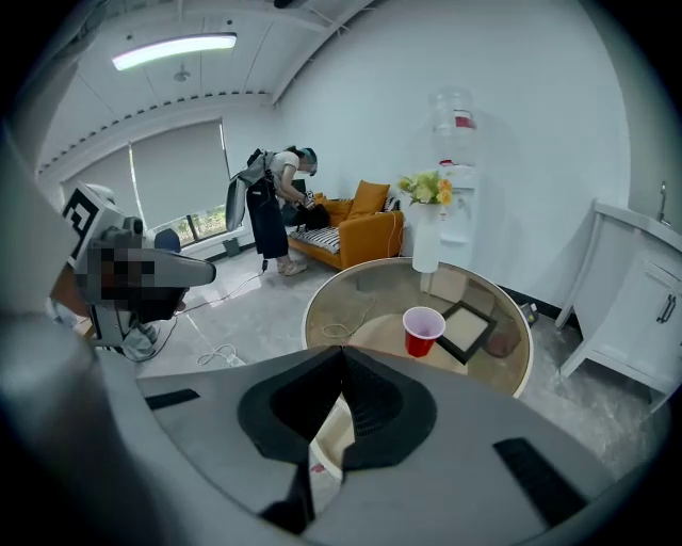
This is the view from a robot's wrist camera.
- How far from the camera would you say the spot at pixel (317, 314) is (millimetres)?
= 454
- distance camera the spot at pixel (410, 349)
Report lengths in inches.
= 10.7
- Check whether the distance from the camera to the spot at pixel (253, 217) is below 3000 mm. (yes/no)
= yes
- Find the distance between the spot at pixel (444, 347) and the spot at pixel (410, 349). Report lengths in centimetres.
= 7.4
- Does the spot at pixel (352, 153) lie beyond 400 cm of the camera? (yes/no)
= no
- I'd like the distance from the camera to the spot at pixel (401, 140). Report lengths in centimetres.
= 107.0
